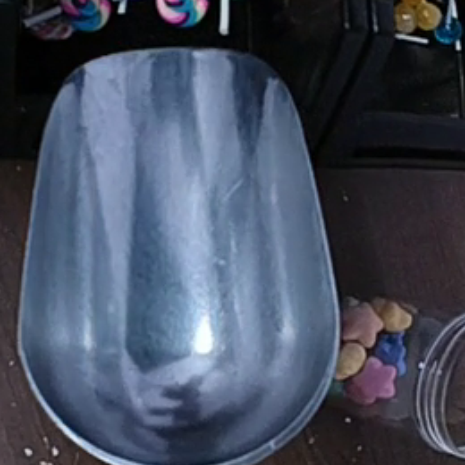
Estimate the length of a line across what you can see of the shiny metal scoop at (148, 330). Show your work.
Real span ≈ 5.6 cm
Endpoints: (20, 330), (337, 330)
Span in the image = 337 - 20 = 317 px
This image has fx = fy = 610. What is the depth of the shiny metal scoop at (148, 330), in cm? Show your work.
Depth = focal length · real span / span in the image = 610 · 5.6 / 317 = 10.8 cm
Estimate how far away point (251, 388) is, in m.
0.095
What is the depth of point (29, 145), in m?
0.204
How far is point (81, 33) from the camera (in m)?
0.239
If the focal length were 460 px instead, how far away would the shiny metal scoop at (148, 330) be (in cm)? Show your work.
Depth = focal length · real span / span in the image = 460 · 5.6 / 317 = 8.1 cm
